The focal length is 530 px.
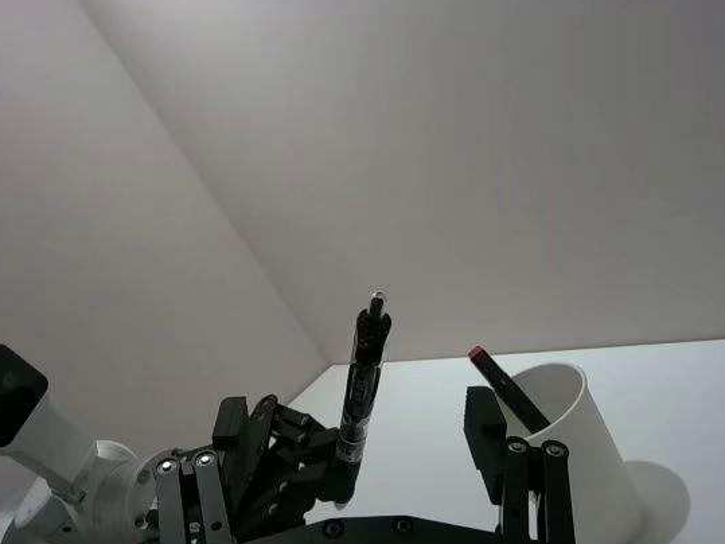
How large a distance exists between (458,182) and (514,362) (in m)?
0.25

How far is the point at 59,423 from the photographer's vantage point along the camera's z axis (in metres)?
0.32

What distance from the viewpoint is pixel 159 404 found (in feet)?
2.66

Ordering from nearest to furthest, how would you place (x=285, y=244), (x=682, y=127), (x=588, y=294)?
(x=682, y=127)
(x=588, y=294)
(x=285, y=244)

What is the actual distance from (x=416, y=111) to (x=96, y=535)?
1.541 feet

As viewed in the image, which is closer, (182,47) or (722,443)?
(722,443)

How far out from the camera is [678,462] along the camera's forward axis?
0.45 meters

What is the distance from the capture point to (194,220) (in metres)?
0.89

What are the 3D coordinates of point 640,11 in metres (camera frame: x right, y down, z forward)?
(0.200, -0.187, 0.374)

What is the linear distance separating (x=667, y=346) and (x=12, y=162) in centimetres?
84.1

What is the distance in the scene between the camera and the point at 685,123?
39.9 cm

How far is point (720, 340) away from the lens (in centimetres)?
49.9

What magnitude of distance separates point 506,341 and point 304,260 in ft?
1.15

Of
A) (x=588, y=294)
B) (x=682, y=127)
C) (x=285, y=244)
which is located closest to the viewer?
(x=682, y=127)

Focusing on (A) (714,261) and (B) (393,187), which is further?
(B) (393,187)

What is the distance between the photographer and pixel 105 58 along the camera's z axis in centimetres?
81.2

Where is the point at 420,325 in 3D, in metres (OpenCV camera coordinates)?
(0.084, 0.077, 0.780)

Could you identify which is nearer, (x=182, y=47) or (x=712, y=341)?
(x=712, y=341)

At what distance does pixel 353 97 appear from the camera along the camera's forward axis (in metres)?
0.60

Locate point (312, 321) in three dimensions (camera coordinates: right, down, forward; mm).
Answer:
(-92, 90, 975)

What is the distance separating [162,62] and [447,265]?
52.0 cm

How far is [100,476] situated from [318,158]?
0.46 meters

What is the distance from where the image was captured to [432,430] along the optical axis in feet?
2.18
